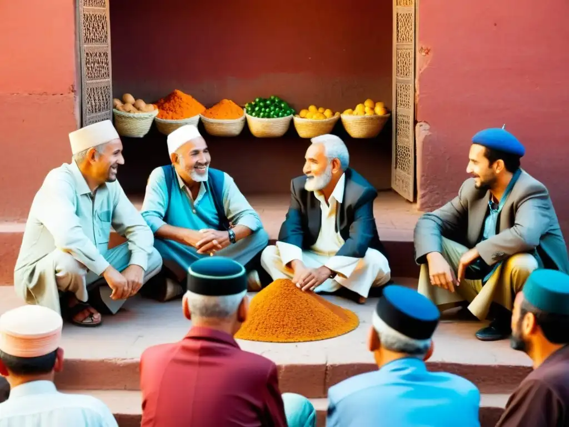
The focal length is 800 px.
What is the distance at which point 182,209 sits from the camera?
517 centimetres

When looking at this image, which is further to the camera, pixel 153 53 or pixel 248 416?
pixel 153 53

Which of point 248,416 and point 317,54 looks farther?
point 317,54

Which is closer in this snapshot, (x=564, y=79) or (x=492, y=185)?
(x=492, y=185)

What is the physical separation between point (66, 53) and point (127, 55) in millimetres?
1849

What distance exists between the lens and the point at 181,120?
6.62 m

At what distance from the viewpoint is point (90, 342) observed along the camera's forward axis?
167 inches

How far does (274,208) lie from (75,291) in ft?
8.06

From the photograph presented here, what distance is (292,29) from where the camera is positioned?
7285 mm

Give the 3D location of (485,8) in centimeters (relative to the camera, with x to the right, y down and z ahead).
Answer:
(138, -141, 550)

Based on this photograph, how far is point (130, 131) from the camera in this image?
6.51m

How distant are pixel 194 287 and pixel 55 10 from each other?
3488mm

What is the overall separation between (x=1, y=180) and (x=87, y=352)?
6.71 feet

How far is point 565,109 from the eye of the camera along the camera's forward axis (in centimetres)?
556

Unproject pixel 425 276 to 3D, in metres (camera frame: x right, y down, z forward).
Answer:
(0.80, 0.35, 4.55)

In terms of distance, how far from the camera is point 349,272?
4785 mm

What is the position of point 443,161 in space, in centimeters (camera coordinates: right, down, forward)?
(113, -37, 568)

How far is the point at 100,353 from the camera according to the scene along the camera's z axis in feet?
13.3

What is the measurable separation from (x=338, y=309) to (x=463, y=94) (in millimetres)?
1948

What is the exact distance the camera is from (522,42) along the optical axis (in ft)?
18.1

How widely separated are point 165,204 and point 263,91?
98.6 inches

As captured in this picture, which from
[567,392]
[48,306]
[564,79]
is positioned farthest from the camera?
[564,79]

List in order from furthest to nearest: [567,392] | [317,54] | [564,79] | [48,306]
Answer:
[317,54], [564,79], [48,306], [567,392]
